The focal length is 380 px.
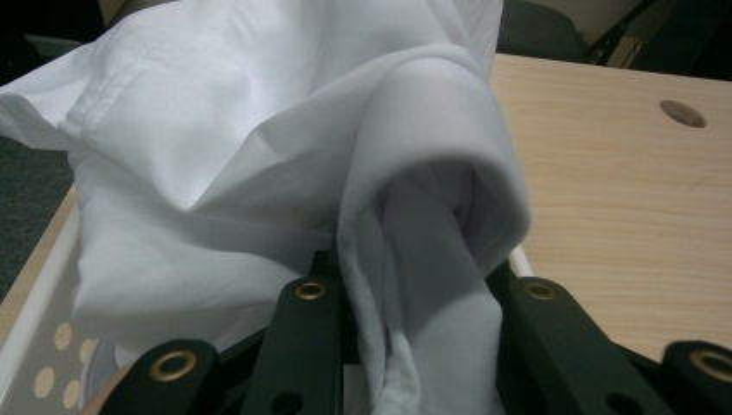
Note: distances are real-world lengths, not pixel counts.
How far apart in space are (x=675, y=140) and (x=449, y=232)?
1.410 feet

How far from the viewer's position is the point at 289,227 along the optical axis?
0.335 ft

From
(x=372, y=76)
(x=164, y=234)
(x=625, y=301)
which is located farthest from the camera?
(x=625, y=301)

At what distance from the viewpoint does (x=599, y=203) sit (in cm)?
29.7

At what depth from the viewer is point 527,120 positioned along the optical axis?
0.356 m

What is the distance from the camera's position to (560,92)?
400 mm

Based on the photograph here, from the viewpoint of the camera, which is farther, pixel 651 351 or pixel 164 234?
pixel 651 351

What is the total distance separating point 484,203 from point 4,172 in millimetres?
1466

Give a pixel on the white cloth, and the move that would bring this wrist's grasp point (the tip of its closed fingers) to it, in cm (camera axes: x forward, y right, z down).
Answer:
(259,163), offset (-2.4, -3.5, -1.8)

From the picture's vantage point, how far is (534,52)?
1013 millimetres

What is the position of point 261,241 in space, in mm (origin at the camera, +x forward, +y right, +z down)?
(103, -29, 9)

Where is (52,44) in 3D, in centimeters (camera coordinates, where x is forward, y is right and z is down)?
(119.5, -100.7, -52.5)

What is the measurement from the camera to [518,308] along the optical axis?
69mm

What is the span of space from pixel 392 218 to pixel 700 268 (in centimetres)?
30.9

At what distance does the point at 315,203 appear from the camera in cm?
9.5

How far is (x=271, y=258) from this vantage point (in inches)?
4.09

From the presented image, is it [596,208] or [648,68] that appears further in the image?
[648,68]
